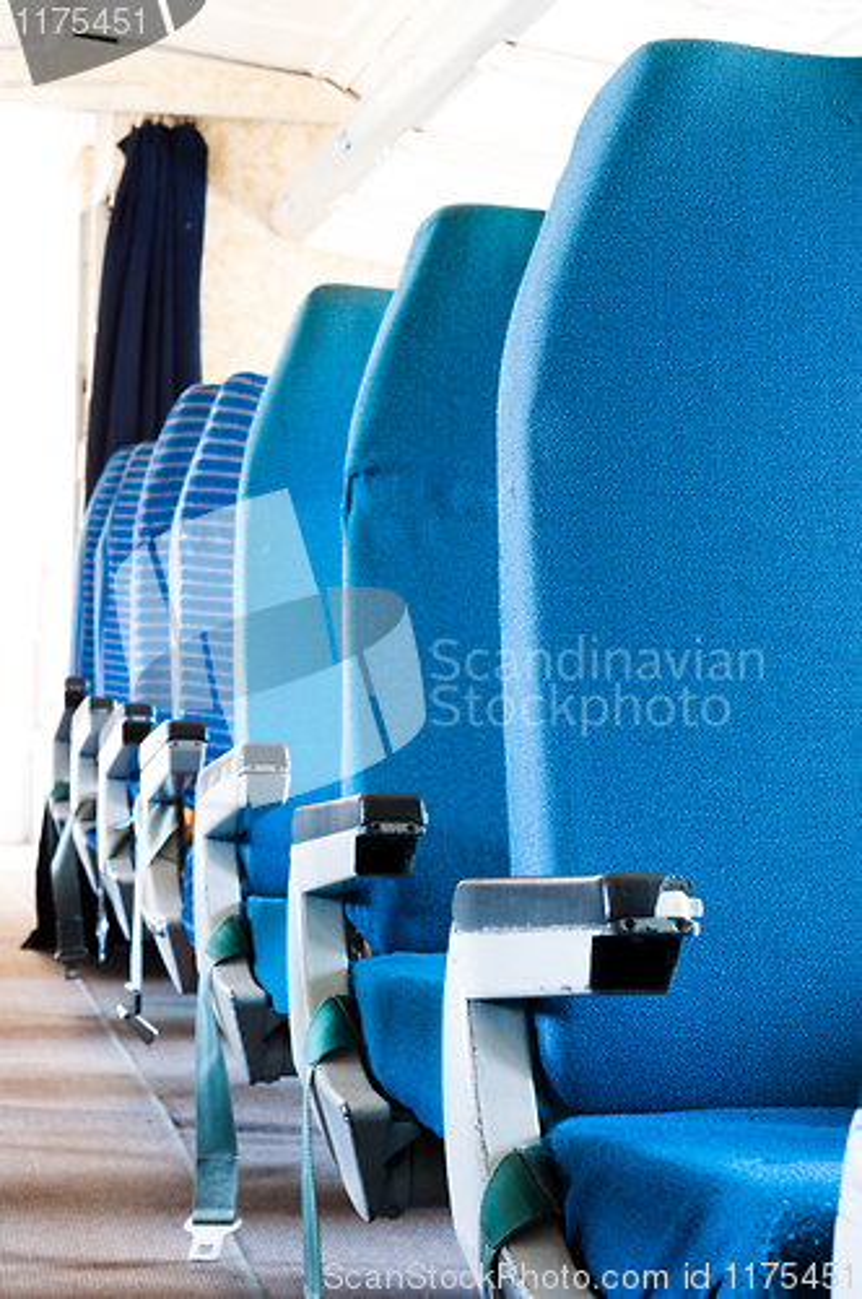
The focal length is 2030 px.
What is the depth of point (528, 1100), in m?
1.43
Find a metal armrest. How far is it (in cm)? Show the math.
Pixel: (320, 972)
Opposite edges: (336, 801), (377, 1217)
Span in pixels = sqrt((377 - 336)^2 + (1217 - 801)^2) = 418 px
Physical span ≈ 35.6 cm
Distance from the camera = focal length * physical span / span in pixels = 2030 * 35.6 / 418 = 172.9 cm
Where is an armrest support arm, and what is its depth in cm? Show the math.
Pixel: (497, 1006)
Opposite edges: (455, 1230), (601, 876)
Span in pixels = sqrt((601 - 455)^2 + (1230 - 876)^2) = 383 px
Physical span ≈ 25.8 cm
Distance from the camera = focal length * physical span / span in pixels = 2030 * 25.8 / 383 = 136.7 cm
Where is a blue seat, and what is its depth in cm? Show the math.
Pixel: (406, 700)
Opposite edges: (312, 1284), (460, 209)
Span in pixels = sqrt((460 - 312)^2 + (1284 - 209)^2) = 1085 px
Physical span ≈ 105.2 cm
Distance from the camera = focal length * physical span / span in pixels = 2030 * 105.2 / 1085 = 196.8 cm
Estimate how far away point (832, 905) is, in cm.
150.8
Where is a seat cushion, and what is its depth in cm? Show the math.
Pixel: (406, 1027)
Opposite edges: (393, 952), (432, 1131)
Span in pixels = sqrt((432 - 393)^2 + (1131 - 952)^2) = 183 px
Physical span ≈ 15.6 cm
Distance from the camera = focal length * physical span / span in pixels = 2030 * 15.6 / 183 = 173.0 cm
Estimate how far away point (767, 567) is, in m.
1.54
